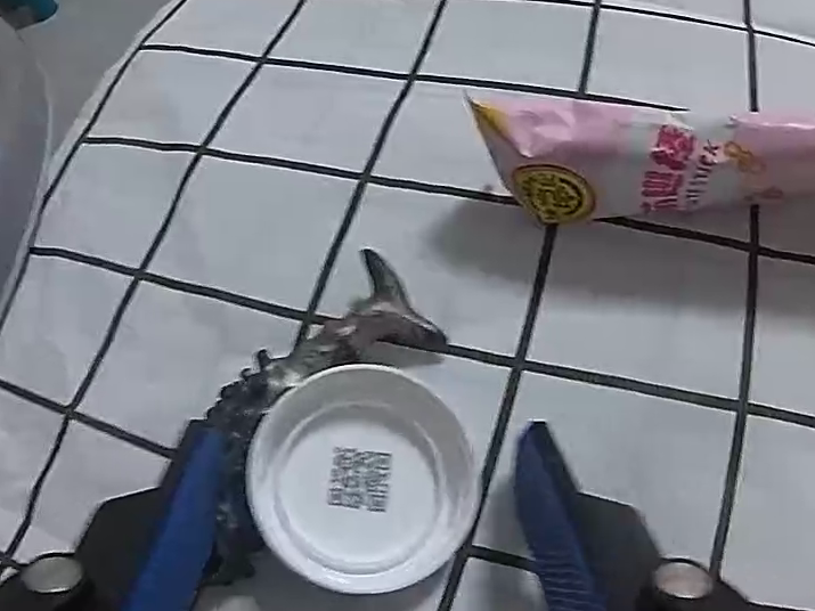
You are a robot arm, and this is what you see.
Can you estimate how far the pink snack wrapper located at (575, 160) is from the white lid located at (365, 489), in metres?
0.074 m
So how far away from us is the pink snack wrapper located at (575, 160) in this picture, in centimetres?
13.2 cm
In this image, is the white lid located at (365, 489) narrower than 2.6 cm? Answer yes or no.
No
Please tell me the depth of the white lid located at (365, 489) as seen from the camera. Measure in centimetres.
12.2 cm
